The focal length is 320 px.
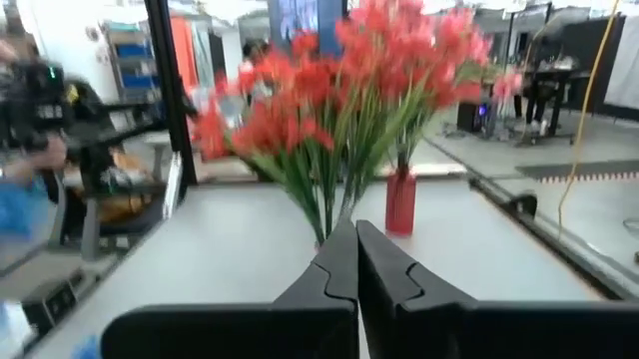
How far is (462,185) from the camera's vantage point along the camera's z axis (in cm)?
84.4

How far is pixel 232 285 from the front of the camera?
48.1 cm

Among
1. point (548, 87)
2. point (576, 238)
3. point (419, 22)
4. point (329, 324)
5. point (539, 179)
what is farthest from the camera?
point (548, 87)

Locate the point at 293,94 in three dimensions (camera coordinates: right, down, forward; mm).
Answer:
(-31, -85, 314)

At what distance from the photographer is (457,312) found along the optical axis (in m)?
0.04

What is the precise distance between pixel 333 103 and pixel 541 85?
5.56 meters

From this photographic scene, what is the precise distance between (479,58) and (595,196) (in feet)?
10.99

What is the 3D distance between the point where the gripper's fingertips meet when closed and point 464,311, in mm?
72

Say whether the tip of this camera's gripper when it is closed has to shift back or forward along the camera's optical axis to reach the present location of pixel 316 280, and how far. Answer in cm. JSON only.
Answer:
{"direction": "back", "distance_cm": 4.4}

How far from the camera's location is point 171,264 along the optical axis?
0.54 meters

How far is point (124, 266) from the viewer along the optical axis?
0.53 meters

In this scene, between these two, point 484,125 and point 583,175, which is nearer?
point 583,175

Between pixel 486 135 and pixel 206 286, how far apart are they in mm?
5494

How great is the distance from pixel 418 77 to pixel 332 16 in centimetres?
83.2

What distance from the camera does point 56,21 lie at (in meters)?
3.46

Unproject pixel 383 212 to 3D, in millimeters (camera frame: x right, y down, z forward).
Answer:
(129, 68, 700)

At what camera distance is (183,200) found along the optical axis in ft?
2.60

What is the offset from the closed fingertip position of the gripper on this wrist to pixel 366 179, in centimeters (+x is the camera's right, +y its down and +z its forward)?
(3.4, -2.1, 22.7)

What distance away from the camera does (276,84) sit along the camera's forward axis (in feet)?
1.03

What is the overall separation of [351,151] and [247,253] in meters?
0.33

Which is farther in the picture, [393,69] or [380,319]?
[393,69]

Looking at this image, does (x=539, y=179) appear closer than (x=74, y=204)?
No

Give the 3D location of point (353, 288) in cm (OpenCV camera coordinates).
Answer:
(0.6, 2.1, 6.3)

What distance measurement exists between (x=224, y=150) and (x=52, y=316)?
12.83 inches

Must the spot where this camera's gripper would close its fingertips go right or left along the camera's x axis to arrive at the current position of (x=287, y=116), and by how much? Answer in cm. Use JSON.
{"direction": "left", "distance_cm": 4.7}

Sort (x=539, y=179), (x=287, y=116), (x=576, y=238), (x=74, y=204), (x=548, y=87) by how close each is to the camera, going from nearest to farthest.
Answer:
(x=287, y=116), (x=74, y=204), (x=576, y=238), (x=539, y=179), (x=548, y=87)

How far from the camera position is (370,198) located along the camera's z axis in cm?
77.5
